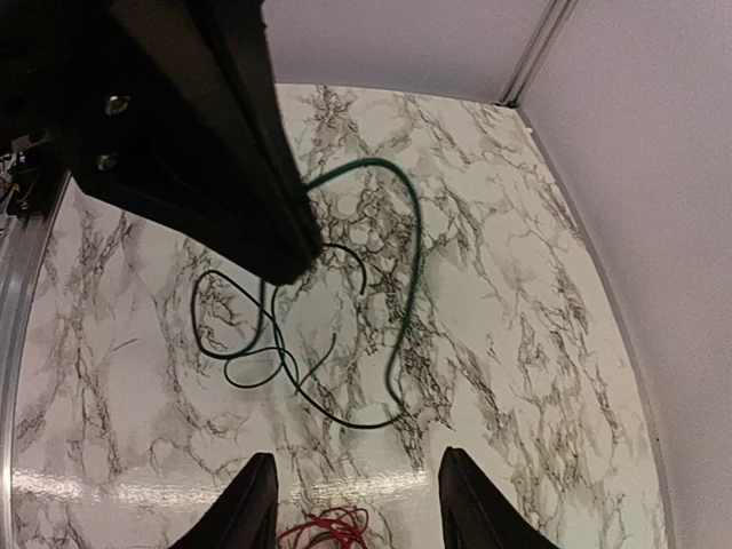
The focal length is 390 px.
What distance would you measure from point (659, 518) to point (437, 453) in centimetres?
32.8

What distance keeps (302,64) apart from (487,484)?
2.178 feet

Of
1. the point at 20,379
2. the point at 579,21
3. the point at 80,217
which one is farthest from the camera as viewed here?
the point at 579,21

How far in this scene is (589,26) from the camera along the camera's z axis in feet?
1.545

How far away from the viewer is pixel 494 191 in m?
0.519

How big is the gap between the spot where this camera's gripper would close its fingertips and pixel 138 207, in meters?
0.095

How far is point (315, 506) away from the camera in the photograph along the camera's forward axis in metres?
0.290

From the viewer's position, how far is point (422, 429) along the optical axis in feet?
1.115

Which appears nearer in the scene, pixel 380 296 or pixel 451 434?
pixel 451 434

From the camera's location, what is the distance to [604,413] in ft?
1.244

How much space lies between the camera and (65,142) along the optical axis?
8.9 cm

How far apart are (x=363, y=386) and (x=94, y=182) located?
0.298 m

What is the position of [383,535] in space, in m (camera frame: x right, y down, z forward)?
(0.023, 0.225, 0.285)

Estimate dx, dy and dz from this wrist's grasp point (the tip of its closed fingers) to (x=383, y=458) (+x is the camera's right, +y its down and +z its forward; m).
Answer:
(0.023, 0.112, 0.228)

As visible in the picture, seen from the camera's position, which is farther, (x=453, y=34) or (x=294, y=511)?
(x=453, y=34)

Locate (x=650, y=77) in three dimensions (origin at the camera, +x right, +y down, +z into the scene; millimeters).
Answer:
(394, -261, 383)

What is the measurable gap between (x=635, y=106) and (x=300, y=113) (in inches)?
18.77

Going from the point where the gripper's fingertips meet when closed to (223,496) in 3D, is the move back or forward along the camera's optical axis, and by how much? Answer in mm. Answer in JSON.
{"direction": "back", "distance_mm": 23}

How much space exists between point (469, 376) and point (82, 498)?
1.260 ft

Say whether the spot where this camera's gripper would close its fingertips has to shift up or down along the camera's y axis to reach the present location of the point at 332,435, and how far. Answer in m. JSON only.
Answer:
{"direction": "down", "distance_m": 0.090}

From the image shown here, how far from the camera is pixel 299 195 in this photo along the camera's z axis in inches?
3.54

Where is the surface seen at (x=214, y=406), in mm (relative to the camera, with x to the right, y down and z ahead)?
(-124, 117, 315)

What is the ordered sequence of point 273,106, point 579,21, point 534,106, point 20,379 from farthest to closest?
1. point 534,106
2. point 579,21
3. point 20,379
4. point 273,106

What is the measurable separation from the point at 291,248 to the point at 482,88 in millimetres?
740

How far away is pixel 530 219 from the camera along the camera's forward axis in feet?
1.662

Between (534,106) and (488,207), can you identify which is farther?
(534,106)

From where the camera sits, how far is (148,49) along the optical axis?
0.210 feet
